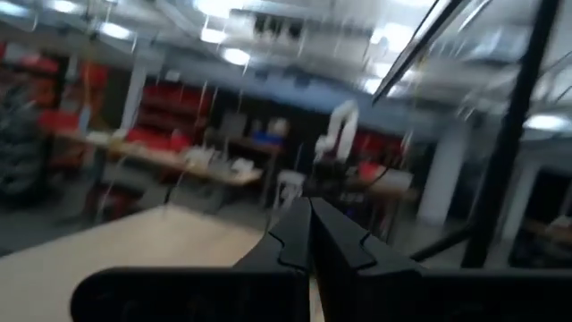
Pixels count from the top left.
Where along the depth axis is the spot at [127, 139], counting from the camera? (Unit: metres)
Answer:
2.67
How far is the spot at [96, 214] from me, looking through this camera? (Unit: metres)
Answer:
2.71
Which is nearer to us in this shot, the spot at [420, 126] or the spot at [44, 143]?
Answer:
spot at [44, 143]
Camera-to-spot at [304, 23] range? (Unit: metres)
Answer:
3.77
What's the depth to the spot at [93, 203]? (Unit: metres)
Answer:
2.81
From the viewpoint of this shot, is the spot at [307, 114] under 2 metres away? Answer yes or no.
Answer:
No
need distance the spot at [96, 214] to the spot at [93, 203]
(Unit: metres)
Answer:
0.17
